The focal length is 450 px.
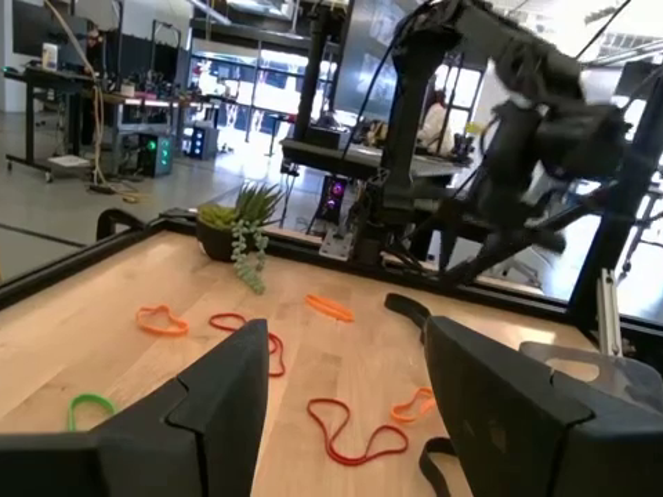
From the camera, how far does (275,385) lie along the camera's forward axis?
0.41m

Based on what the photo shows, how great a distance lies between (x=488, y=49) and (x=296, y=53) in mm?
4865

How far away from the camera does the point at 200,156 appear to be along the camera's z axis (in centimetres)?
545.3

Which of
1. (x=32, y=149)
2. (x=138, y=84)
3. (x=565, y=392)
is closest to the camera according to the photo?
(x=565, y=392)

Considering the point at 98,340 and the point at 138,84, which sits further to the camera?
the point at 138,84

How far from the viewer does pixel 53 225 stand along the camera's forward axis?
2.88 metres

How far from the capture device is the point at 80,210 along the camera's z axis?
3.27 meters

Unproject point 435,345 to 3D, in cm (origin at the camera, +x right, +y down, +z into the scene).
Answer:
(2.3, 2.1, 10.0)

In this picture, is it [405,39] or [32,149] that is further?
[32,149]

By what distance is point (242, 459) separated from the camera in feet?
0.26

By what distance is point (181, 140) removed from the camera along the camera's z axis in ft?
17.62

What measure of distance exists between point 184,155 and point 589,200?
5.40m

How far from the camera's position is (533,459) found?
0.07 metres

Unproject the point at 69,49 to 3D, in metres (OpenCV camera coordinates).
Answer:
(-2.297, -1.753, 3.770)

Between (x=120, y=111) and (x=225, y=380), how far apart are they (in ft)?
15.97

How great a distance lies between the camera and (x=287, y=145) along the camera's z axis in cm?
138.0

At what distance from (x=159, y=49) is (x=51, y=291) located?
4.94m

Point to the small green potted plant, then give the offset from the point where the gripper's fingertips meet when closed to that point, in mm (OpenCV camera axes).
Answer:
(245,220), offset (-137, -64, 577)
